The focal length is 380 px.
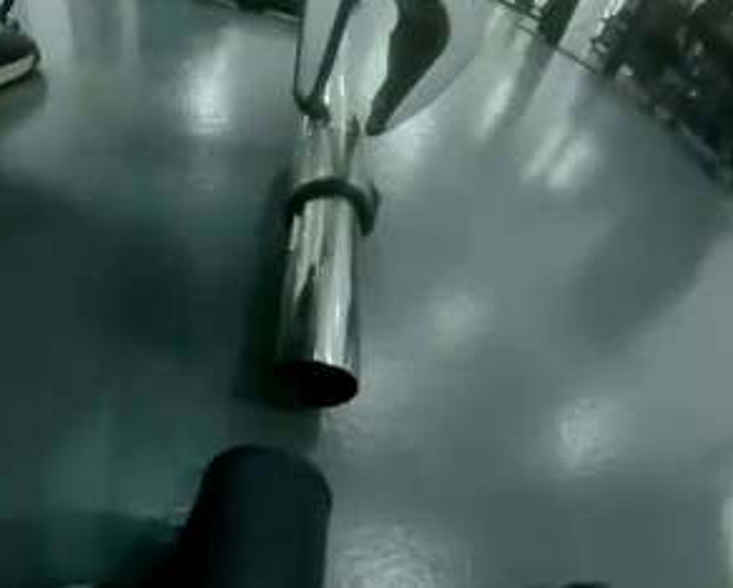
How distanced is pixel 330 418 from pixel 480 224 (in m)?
0.18

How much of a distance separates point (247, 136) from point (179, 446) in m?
0.22

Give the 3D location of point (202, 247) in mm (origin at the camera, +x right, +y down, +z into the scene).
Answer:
(-78, -26, 177)

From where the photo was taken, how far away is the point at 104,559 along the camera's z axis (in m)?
0.08

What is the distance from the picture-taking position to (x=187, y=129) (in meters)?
0.25

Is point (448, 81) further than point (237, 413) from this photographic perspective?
Yes

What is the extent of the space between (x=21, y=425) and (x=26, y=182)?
0.17 m

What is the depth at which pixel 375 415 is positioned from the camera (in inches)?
5.81

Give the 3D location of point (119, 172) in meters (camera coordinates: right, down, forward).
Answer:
(-0.142, -0.083, 0.201)

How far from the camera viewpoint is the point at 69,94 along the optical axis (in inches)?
10.47

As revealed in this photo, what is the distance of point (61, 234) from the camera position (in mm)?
156

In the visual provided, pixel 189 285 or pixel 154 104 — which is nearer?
pixel 189 285

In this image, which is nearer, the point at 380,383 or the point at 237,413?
the point at 237,413

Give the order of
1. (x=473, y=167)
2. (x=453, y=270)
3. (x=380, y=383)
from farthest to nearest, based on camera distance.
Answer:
(x=473, y=167), (x=453, y=270), (x=380, y=383)

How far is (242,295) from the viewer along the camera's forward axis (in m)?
0.17

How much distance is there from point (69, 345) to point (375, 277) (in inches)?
5.82

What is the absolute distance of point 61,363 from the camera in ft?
0.37

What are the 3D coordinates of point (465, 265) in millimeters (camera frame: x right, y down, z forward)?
(57, -17, 233)

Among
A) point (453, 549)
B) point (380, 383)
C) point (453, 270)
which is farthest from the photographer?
point (453, 270)

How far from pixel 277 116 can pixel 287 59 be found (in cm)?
16.4

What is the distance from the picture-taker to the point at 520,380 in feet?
0.62

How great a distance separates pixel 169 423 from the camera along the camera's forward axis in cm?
11.5
